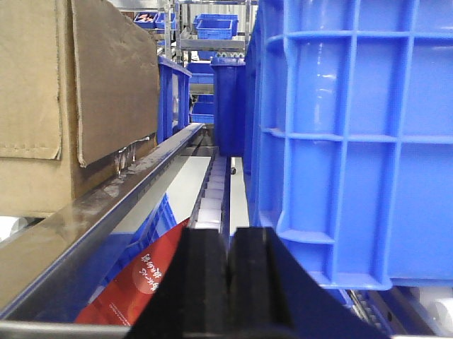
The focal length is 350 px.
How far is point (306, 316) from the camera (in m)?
0.068
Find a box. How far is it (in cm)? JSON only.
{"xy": [81, 84], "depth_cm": 28.9}
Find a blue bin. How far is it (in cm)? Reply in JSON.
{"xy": [228, 68], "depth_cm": 60.9}
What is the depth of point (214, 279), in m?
0.083
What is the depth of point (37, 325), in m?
0.148
